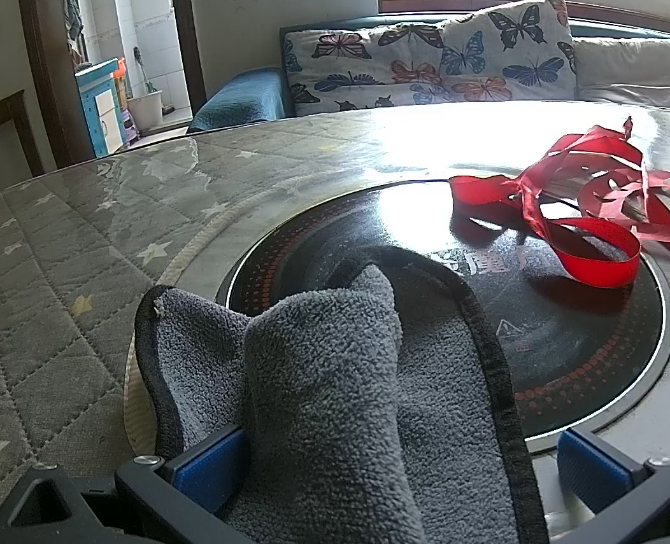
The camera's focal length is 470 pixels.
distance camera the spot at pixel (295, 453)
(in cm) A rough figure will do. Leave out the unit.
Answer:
11
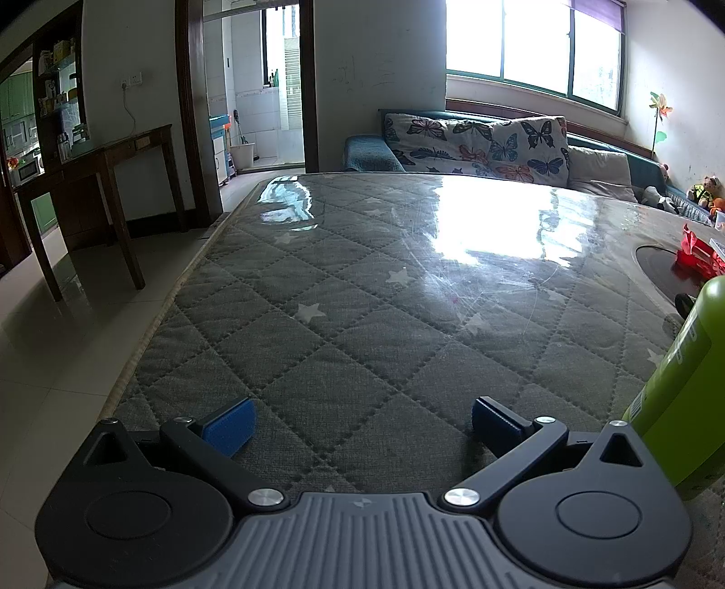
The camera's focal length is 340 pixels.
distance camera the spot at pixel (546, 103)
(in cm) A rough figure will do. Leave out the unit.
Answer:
200
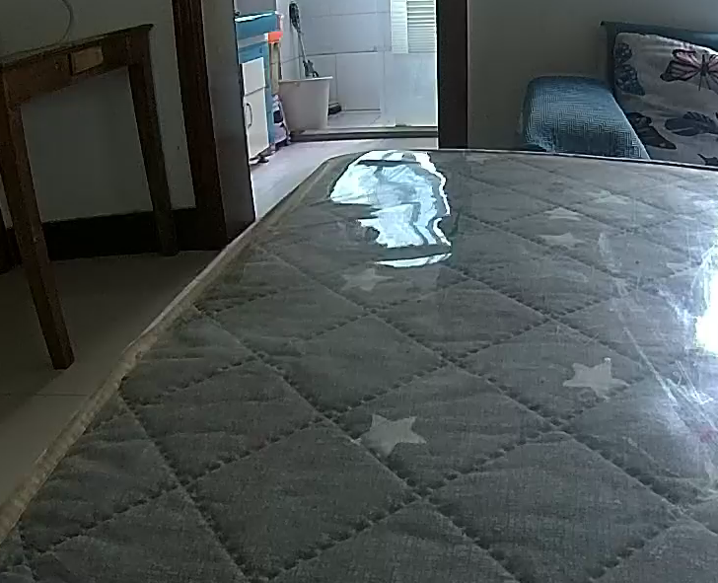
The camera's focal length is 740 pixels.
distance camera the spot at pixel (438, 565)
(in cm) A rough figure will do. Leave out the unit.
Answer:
16
